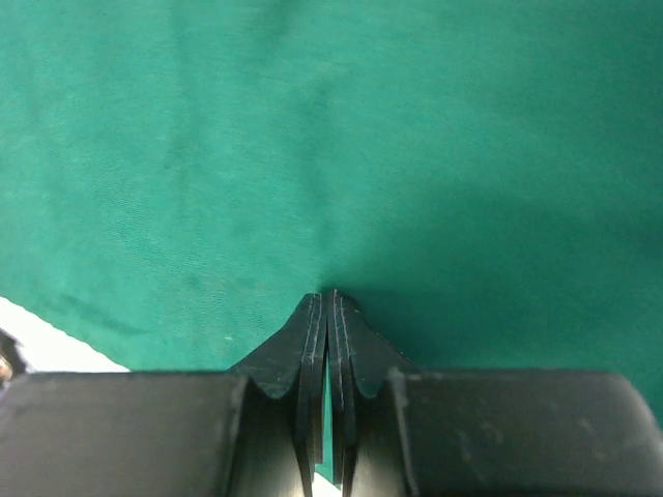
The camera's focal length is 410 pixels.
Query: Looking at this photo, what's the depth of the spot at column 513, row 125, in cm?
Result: 9.9cm
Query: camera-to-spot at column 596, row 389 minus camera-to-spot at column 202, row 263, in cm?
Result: -13.9cm
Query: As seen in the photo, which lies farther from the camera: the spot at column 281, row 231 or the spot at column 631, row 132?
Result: the spot at column 281, row 231
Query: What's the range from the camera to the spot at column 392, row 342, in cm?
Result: 14.9cm
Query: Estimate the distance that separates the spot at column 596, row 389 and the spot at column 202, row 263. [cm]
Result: 15.8cm
